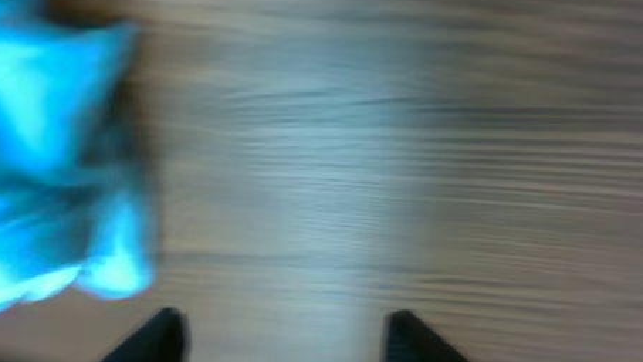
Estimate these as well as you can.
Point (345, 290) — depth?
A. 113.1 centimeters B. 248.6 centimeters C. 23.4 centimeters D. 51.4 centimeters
C
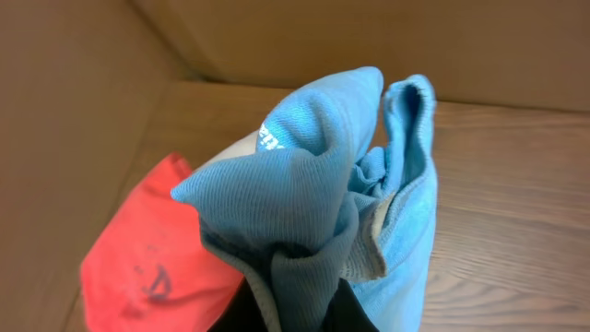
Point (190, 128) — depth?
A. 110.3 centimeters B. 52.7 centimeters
B
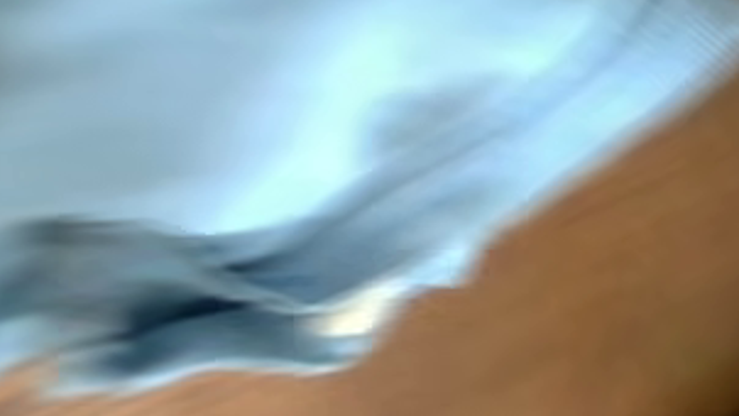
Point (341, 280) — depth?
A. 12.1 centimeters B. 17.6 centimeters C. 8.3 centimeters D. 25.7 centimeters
D
